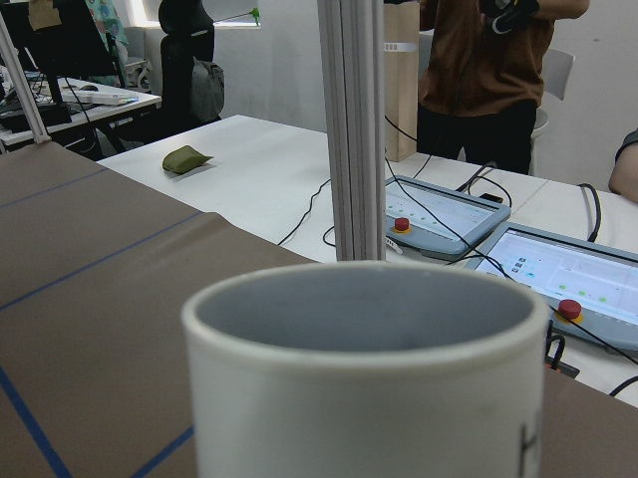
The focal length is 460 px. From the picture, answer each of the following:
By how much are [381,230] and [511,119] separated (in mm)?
1050

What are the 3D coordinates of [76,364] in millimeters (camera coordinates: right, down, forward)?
(-298, 157, 562)

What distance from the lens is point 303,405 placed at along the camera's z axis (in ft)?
0.282

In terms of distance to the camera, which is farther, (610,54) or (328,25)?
(610,54)

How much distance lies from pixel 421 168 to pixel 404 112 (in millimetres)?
163

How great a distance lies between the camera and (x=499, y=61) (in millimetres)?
1379

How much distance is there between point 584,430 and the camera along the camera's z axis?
0.426 m

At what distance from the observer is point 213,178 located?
1288 millimetres

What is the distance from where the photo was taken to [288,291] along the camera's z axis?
0.478 feet

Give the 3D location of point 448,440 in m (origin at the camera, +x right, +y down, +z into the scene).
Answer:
(0.025, 0.040, 0.090)

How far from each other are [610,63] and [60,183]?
2.128 meters

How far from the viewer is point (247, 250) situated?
75.3 cm

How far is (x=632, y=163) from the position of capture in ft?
3.388

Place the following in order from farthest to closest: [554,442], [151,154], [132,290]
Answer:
[151,154] > [132,290] > [554,442]

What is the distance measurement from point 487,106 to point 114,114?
1.578 m

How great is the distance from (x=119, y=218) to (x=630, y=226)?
99.8 cm

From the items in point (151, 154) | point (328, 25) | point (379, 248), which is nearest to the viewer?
point (328, 25)

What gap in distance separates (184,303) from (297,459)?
1.937ft

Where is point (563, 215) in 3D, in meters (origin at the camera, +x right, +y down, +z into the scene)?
(0.504, -0.045, 0.947)

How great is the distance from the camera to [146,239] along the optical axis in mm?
818

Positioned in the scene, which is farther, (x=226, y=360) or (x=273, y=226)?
(x=273, y=226)

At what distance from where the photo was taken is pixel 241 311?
139 mm

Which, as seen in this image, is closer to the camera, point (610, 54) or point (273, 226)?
point (273, 226)
